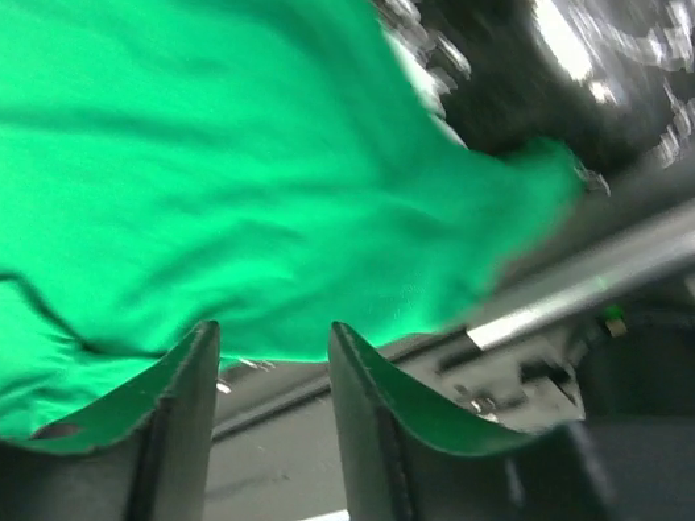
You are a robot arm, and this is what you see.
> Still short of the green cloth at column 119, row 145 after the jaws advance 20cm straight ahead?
No.
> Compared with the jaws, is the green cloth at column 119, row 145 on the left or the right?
Left.
